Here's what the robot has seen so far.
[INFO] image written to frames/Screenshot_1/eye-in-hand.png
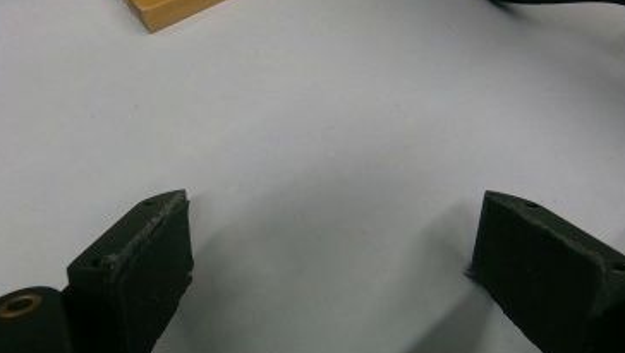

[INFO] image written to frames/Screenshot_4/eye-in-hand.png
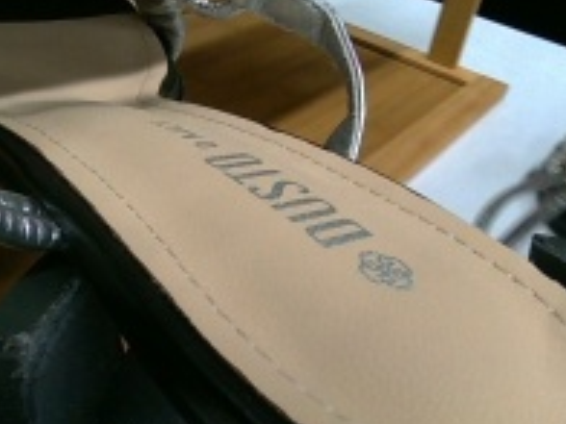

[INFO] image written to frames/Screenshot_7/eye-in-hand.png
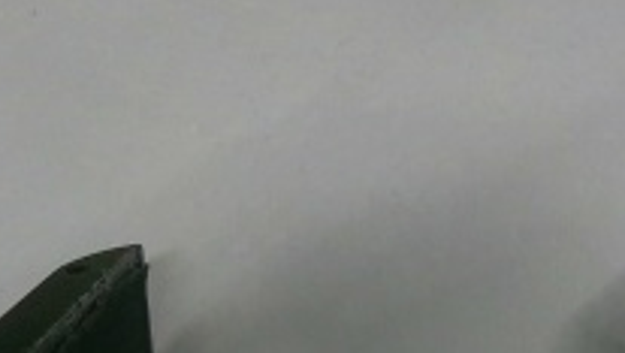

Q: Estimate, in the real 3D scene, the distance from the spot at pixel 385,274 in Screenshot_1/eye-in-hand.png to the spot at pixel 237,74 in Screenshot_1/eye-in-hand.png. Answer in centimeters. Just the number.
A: 8.7
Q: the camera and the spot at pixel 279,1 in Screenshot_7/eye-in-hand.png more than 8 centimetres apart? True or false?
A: True
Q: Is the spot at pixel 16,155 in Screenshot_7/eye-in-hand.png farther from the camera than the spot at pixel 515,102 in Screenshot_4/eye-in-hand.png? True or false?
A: False
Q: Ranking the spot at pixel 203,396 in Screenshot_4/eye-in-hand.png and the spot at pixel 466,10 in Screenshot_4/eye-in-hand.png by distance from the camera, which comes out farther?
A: spot at pixel 466,10 in Screenshot_4/eye-in-hand.png
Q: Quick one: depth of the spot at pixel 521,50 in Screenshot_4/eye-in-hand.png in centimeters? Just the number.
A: 49.2
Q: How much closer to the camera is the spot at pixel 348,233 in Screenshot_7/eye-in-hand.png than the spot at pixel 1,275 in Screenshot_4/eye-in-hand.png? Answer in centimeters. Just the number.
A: 9.9
